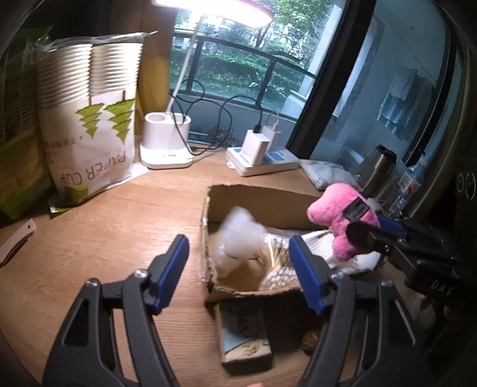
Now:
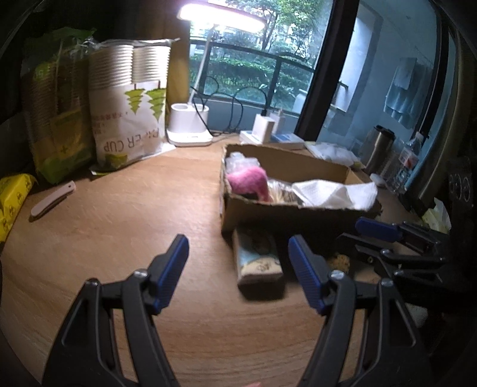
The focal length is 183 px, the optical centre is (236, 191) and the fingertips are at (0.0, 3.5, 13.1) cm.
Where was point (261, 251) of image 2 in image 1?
[248, 333]
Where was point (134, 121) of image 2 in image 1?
[92, 147]
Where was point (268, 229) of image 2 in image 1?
[256, 302]
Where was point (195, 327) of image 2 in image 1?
out of view
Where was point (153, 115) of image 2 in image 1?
[117, 136]
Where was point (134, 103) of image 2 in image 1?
[89, 123]
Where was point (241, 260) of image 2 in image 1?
[225, 344]
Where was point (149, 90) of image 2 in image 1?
[110, 104]
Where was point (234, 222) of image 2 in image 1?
[218, 297]
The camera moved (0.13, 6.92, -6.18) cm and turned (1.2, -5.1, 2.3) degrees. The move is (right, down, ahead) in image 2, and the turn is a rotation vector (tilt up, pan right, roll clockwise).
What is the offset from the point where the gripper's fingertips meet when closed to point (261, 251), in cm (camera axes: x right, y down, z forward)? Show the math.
Same point in image 1: (248, 333)
Lens distortion: too large to triangulate
Depth ≈ 19.0 cm
Right of the camera ≈ 2.7 cm
Down from the camera ≈ 6.5 cm
Offset = (right, down, depth) − fingertips = (2.7, 6.5, 19.0) − (0.0, 3.5, 13.1) = (2.7, 3.0, 5.9) cm
Is that point where the fingertips would close? no
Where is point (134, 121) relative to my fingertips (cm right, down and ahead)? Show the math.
Same point in image 1: (92, 147)
Lens distortion: too large to triangulate
Depth ≈ 24.6 cm
Right of the camera ≈ -16.4 cm
Down from the camera ≈ -11.3 cm
Offset = (right, down, depth) − fingertips = (-16.4, -11.3, 24.6) − (0.0, 3.5, 13.1) = (-16.4, -14.8, 11.5) cm
Is that point where the fingertips would close? no
